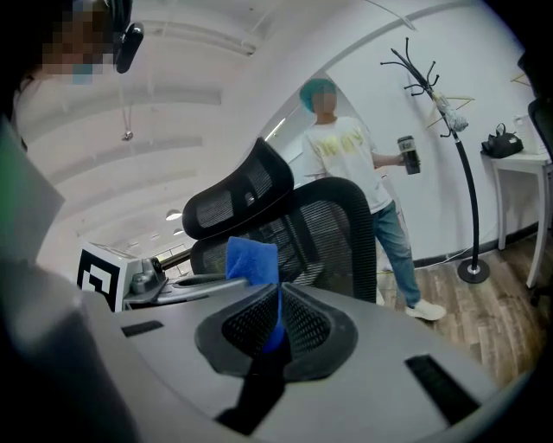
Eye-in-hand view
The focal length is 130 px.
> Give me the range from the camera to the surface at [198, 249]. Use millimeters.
The camera is 386 mm from the surface at [198, 249].
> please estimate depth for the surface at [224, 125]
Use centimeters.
The camera is 214.5 cm from the surface at [224, 125].
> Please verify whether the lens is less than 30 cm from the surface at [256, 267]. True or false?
True
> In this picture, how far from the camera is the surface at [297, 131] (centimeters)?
About 315.2 cm.
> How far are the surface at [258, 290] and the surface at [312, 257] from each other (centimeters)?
~17.1 cm
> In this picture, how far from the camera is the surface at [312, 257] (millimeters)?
About 243 mm.
